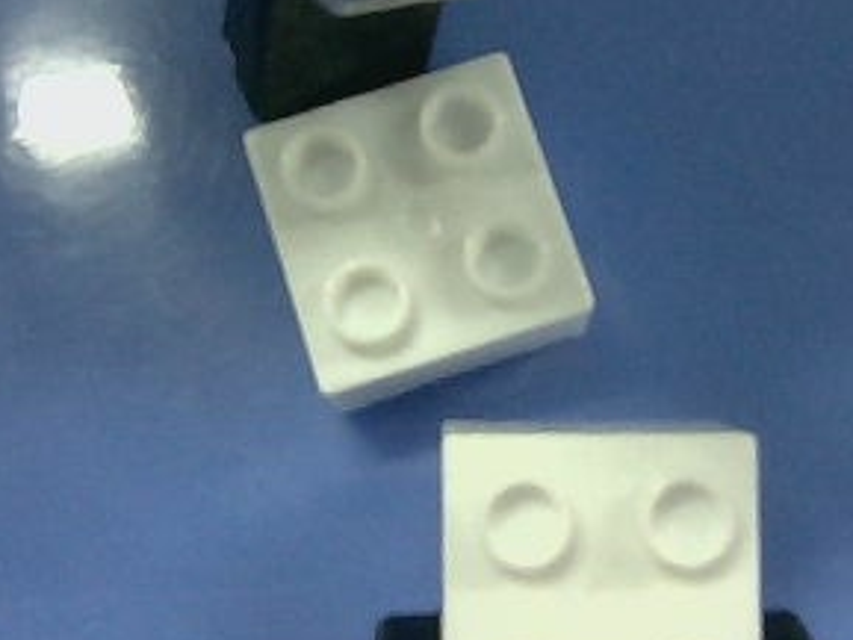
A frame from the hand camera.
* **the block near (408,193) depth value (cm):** 15.0
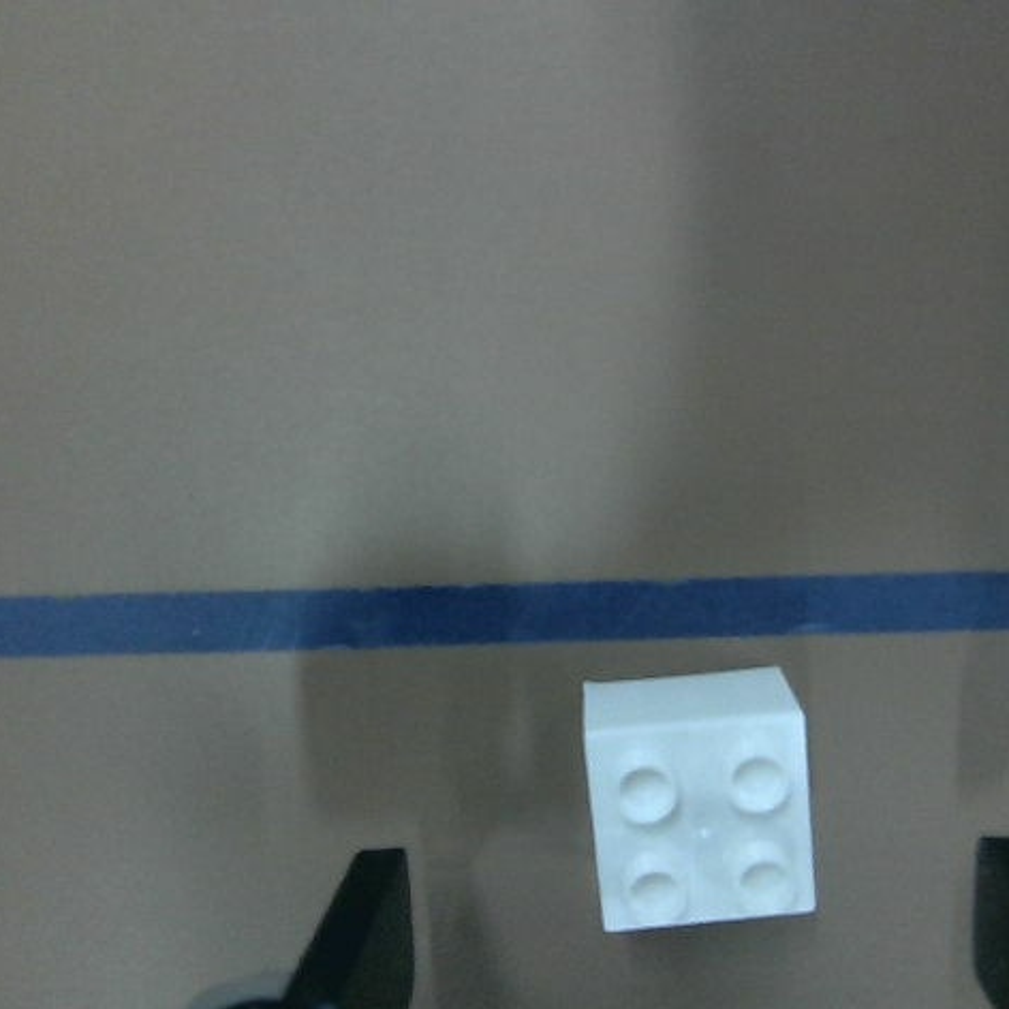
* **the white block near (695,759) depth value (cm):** 14.4
